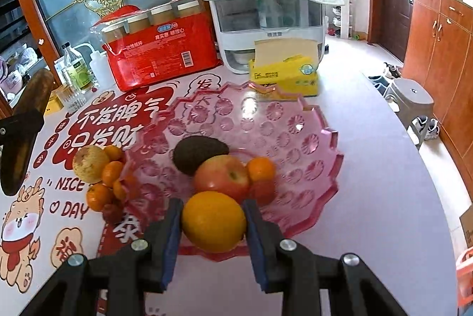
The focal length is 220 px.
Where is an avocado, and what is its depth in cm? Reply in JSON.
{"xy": [200, 153], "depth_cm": 28.0}
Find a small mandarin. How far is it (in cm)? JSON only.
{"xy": [261, 169], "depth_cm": 26.2}
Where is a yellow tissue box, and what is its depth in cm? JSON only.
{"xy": [284, 72], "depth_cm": 37.5}
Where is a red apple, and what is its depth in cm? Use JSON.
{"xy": [224, 176], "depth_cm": 23.8}
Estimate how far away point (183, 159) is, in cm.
28.4
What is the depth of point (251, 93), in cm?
34.1
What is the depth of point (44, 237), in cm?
28.4
